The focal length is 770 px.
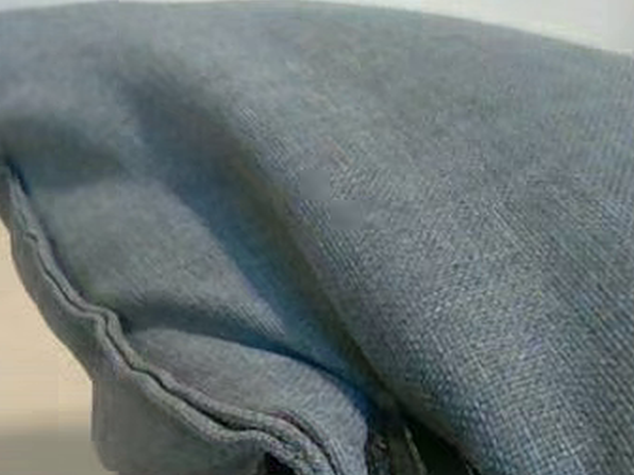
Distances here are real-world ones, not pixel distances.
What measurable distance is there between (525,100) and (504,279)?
0.050 meters

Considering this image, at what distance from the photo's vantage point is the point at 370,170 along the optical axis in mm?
124

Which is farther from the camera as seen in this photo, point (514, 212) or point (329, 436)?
point (514, 212)

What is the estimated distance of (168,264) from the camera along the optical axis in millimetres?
127

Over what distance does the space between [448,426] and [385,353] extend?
1.4 cm

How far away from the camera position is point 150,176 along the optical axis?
148 millimetres

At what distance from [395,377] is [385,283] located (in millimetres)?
13

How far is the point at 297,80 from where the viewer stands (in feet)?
0.500

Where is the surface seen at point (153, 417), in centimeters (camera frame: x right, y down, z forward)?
(-2.3, 2.5, 10.5)

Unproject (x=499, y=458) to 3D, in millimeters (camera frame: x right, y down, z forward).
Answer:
(20, 24, 83)

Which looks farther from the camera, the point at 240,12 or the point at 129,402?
the point at 240,12

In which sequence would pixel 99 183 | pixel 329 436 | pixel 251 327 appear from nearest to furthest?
1. pixel 329 436
2. pixel 251 327
3. pixel 99 183

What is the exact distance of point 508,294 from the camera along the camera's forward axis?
10.0cm

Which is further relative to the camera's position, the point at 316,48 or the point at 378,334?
the point at 316,48

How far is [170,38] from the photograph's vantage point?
0.179 metres

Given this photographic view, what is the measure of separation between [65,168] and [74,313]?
0.146 feet

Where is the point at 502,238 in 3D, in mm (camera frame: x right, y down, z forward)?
(25, 0, 109)

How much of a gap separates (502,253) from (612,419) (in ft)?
0.094

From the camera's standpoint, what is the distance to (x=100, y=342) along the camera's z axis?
121mm

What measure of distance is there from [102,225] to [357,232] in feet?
0.183

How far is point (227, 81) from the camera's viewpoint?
152 mm

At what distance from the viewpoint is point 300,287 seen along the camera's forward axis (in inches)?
4.52

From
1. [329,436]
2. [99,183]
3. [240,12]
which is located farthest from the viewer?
[240,12]
